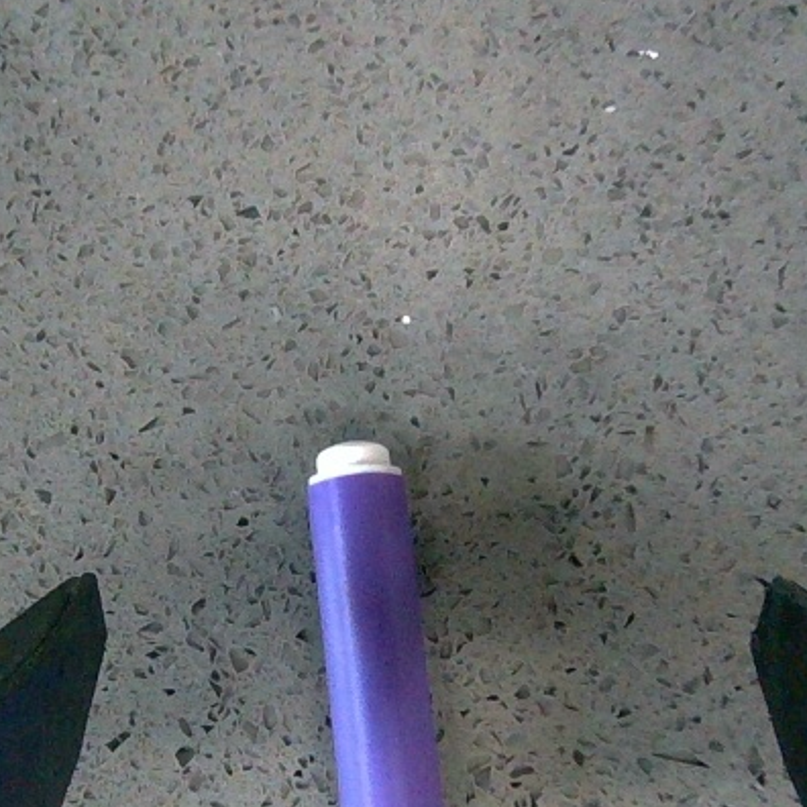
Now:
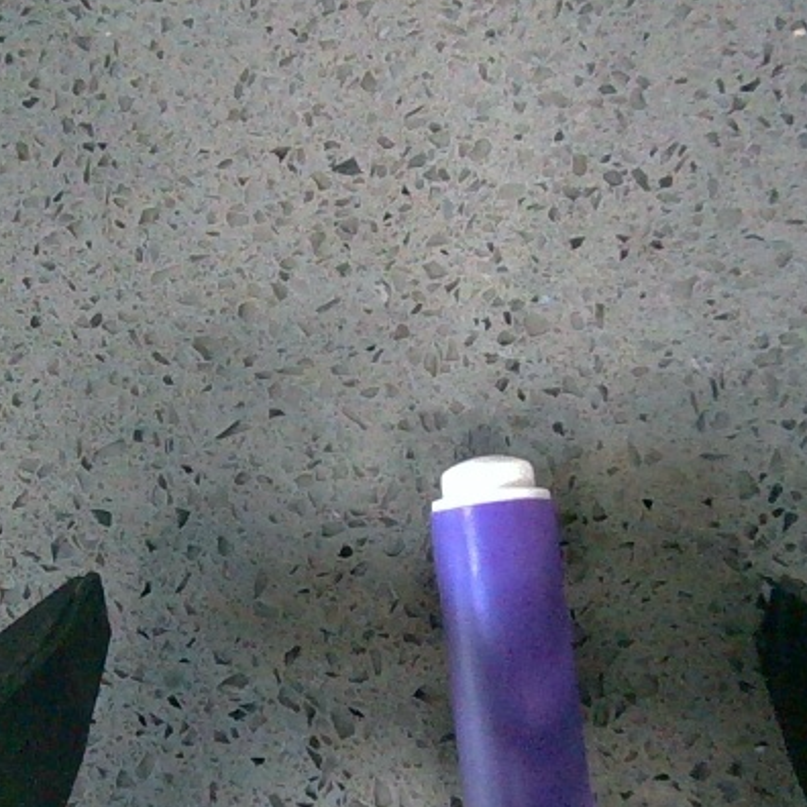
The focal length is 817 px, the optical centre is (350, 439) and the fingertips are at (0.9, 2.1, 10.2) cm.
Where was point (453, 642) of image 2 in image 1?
[323, 590]
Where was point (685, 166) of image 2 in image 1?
[519, 213]
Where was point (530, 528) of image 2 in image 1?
[386, 498]
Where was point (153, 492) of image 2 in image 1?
[86, 475]
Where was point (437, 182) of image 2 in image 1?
[321, 225]
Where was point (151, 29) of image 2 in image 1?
[90, 97]
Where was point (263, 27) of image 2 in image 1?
[182, 98]
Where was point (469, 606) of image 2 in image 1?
[335, 560]
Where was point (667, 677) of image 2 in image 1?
[498, 619]
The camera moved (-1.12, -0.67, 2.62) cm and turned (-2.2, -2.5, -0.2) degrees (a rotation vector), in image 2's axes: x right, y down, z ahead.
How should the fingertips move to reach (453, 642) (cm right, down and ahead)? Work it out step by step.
Match in image 1: (323, 590)
Lens distortion: small
With the camera's turn undone = (323, 590) rotated by (2.2, 2.5, 0.2) degrees = (358, 558)
Shift in x = 358 - 453 = -95 px
Pixels from centre = 358 - 350 = 8 px
Depth = (focal length * move right - pixels from centre * move ahead) / shift = (817 * (-1.12) - 8 * 2.62) / (-95) = (-915.04 - 20.96) / (-95) = -936 / (-95) = 9.9 cm
Right of the camera = (x - centre x) * depth / focal length = (453 - 350) * 9.9 / 817 = 1.2 cm
Down from the camera = (y - centre y) * depth / focal length = (642 - 439) * 9.9 / 817 = 2.5 cm
Offset = (right, down, depth) - fingertips = (1.2, 2.5, 9.9) - (0.9, 2.1, 10.2) = (0.3, 0.4, -0.3) cm
Would the fingertips close on that exact spot? yes
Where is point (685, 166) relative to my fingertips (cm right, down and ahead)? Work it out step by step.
Match in image 1: (519, 213)
Lens distortion: small
With the camera's turn undone = (519, 213) rotated by (2.2, 2.5, 0.2) degrees = (560, 177)
Shift in x = 560 - 685 = -125 px
Pixels from centre = 560 - 350 = 210 px
Depth = (focal length * move right - pixels from centre * move ahead) / shift = (817 * (-1.12) - 210 * 2.62) / (-125) = (-915.04 - 550.2) / (-125) = -1465.24 / (-125) = 11.7 cm
Right of the camera = (x - centre x) * depth / focal length = (685 - 350) * 11.7 / 817 = 4.8 cm
Down from the camera = (y - centre y) * depth / focal length = (166 - 439) * 11.7 / 817 = -3.9 cm
Offset = (right, down, depth) - fingertips = (4.8, -3.9, 11.7) - (0.9, 2.1, 10.2) = (3.9, -6.0, 1.5) cm
Would the fingertips close on that exact spot? no
